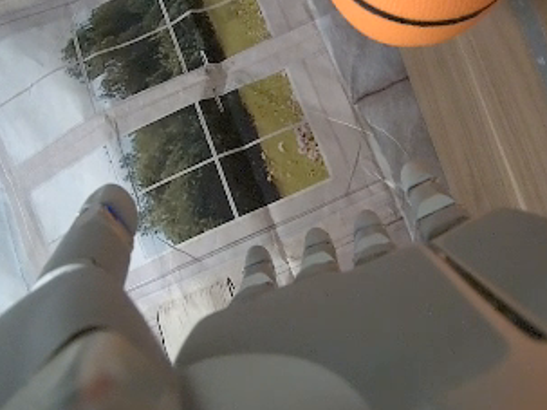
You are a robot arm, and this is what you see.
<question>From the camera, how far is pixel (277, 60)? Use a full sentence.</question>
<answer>From the viewpoint of this photo, pixel (277, 60) is 51.7 centimeters away.</answer>
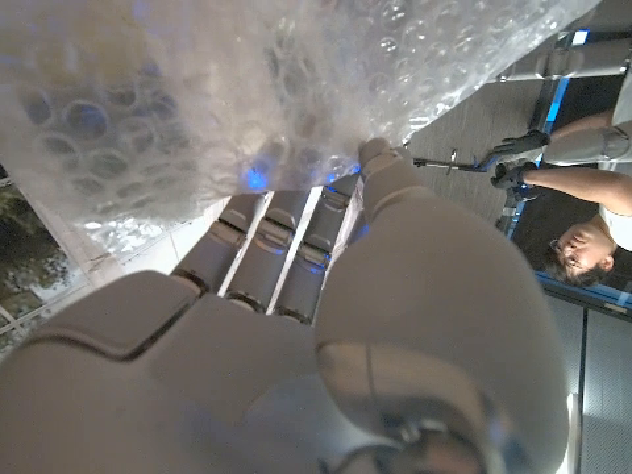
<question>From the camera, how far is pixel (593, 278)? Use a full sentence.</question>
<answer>From the viewpoint of this photo, pixel (593, 278) is 128.7 centimeters away.</answer>
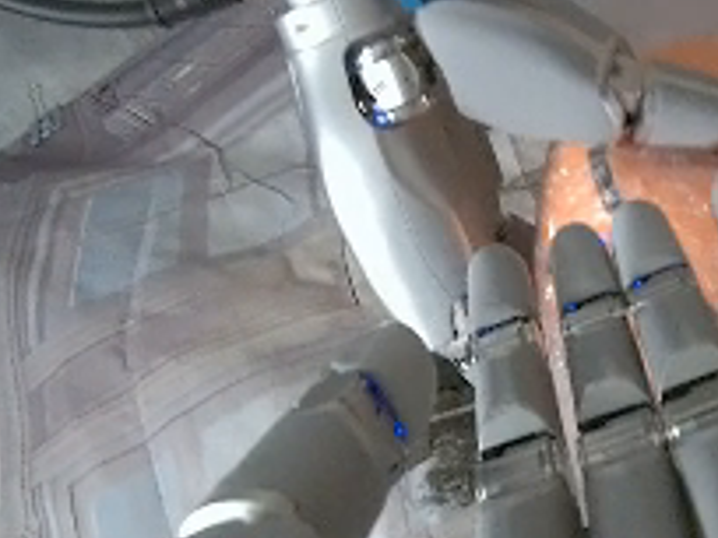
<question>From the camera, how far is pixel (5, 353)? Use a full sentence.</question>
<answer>From the viewpoint of this photo, pixel (5, 353) is 85.6 centimeters away.</answer>
